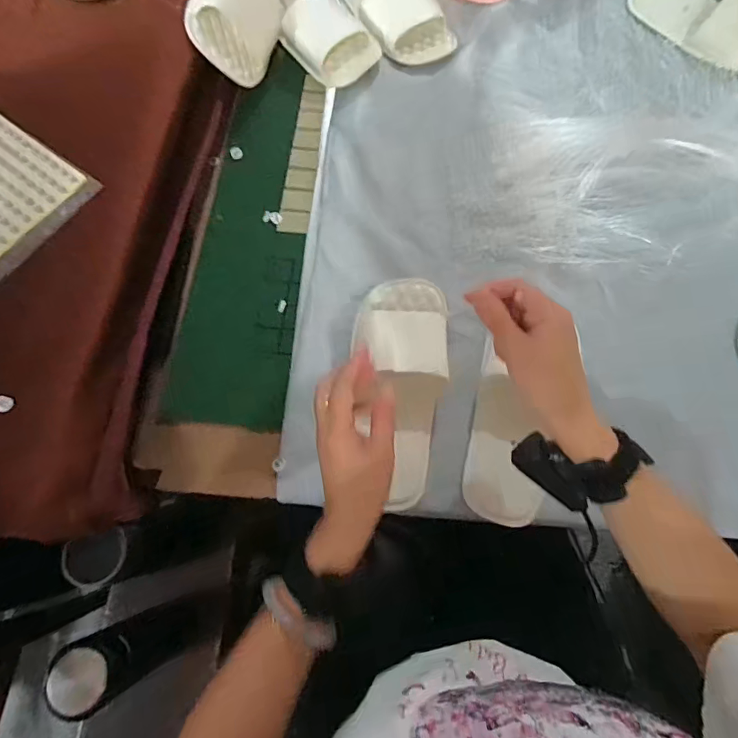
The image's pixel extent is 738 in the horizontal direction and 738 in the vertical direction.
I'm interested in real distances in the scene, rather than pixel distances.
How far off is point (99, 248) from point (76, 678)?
0.397 meters

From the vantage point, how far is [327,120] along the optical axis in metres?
0.581

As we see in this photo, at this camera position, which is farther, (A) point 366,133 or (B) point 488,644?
(A) point 366,133

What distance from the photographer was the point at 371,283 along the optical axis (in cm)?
52.9

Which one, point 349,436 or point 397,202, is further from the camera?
point 397,202

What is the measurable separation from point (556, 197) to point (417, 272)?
183 millimetres

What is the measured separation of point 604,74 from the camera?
592 millimetres

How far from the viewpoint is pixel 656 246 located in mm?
507

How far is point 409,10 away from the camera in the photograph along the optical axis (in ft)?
1.935

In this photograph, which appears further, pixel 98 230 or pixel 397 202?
pixel 397 202

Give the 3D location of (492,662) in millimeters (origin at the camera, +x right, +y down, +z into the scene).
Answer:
(95, 222, 371)

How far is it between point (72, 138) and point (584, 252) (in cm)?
57.2

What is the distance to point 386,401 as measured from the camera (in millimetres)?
383

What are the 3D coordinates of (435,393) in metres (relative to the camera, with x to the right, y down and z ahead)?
(0.070, 0.023, 0.488)

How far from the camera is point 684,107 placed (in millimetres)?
574

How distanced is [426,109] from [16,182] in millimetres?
463

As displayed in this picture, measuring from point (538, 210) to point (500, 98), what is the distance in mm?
184

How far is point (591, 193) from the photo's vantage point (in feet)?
1.710

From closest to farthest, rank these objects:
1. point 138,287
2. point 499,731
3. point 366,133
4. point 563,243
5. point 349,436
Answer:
point 499,731 → point 349,436 → point 138,287 → point 563,243 → point 366,133

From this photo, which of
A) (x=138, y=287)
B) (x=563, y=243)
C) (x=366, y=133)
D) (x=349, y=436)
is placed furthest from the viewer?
(x=366, y=133)

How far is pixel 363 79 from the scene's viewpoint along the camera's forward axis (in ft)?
1.953

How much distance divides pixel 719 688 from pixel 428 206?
499 mm

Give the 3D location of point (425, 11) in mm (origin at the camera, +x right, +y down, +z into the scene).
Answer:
(76, -483, 591)
